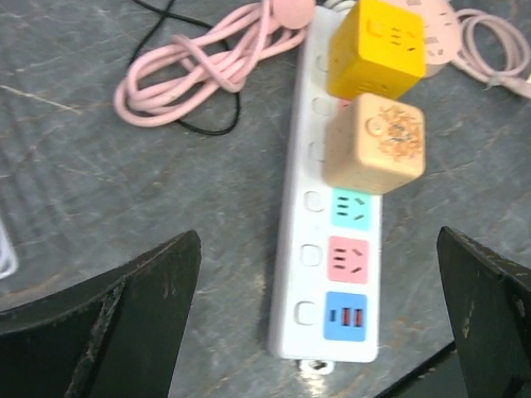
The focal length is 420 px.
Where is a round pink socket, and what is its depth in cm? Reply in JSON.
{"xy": [293, 2], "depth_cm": 34.5}
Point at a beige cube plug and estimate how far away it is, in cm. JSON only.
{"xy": [376, 135], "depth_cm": 28.5}
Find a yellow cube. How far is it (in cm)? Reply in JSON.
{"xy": [376, 49], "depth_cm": 30.9}
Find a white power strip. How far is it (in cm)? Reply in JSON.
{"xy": [327, 278], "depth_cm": 30.8}
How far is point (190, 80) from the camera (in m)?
0.304
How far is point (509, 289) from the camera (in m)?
0.093
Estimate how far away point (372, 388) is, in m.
0.328
